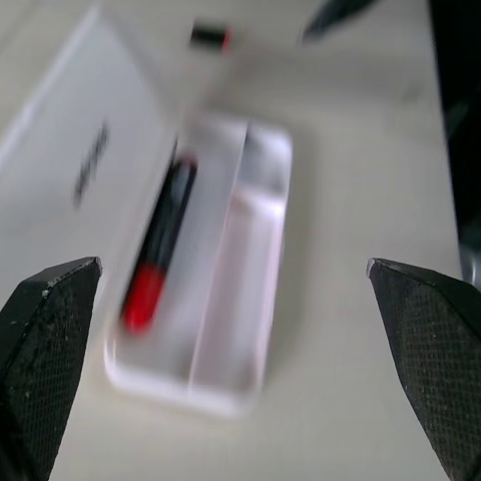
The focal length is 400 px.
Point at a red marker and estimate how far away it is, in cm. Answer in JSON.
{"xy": [160, 239], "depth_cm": 23.9}
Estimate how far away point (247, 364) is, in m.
0.223
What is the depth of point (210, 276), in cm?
24.9
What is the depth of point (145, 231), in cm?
24.1
